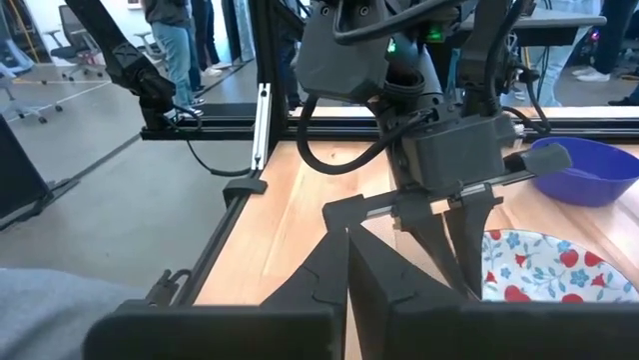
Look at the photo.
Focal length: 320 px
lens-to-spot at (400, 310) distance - 0.06 m
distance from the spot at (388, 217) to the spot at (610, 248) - 0.23 m
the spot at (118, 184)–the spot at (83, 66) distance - 2.96 m
